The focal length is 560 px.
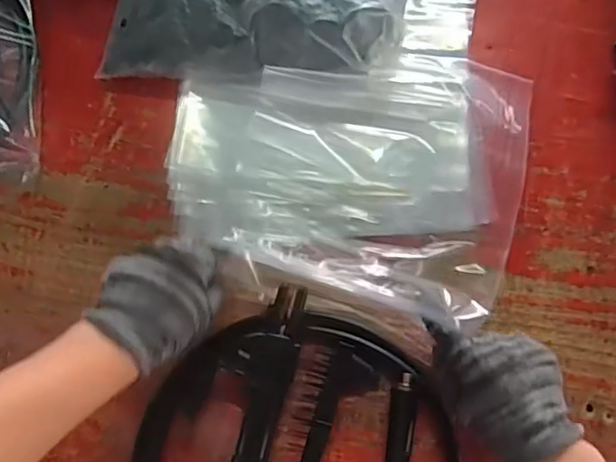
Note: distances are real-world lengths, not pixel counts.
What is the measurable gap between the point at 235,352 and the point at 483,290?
0.694 ft

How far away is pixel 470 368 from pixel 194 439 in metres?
0.222

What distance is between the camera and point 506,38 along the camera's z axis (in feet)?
1.829

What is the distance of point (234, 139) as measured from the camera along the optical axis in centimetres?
51.9

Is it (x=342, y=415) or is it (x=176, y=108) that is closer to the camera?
(x=342, y=415)

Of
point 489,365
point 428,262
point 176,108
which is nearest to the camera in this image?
point 489,365

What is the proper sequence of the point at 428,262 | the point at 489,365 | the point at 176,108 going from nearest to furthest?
the point at 489,365 < the point at 428,262 < the point at 176,108

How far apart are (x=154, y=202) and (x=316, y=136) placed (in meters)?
0.159

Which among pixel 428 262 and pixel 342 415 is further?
pixel 428 262

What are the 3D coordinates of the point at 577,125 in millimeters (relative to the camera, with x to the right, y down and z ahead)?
(252, -98, 522)

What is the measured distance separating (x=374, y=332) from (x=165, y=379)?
0.174 m

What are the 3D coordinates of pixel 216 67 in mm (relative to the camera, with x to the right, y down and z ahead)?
(-82, -147, 525)

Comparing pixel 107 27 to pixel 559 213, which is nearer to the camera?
pixel 559 213

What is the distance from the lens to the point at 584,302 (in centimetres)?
46.5

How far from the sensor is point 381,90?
537 mm

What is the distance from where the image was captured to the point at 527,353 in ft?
1.280

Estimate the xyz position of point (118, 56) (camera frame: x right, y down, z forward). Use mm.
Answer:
(-180, -164, 555)

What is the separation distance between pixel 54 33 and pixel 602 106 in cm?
53.2

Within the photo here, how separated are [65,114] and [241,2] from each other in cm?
19.8

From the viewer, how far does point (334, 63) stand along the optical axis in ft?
1.725

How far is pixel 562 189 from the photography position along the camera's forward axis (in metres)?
0.502

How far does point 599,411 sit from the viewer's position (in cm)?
43.4

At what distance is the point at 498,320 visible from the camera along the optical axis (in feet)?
1.518
